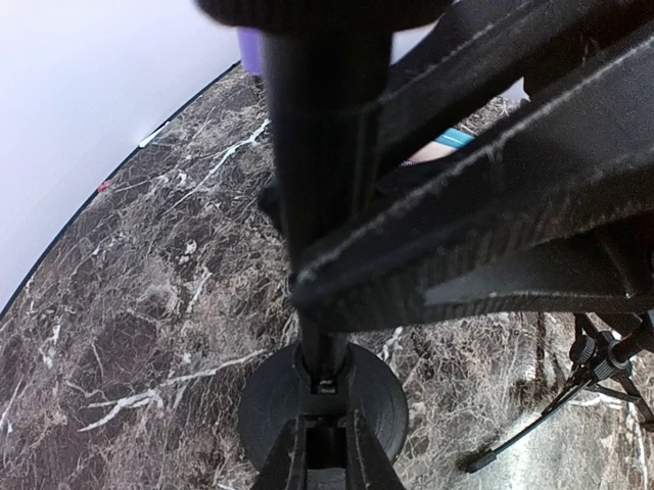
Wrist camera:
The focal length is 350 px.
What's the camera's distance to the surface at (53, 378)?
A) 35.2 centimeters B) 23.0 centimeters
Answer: B
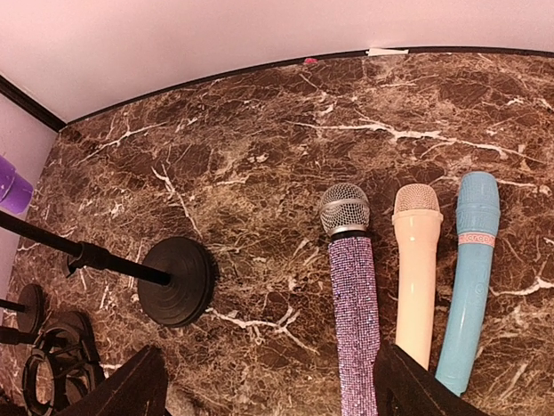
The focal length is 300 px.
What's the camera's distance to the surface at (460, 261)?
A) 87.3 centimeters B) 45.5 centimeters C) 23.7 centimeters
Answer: C
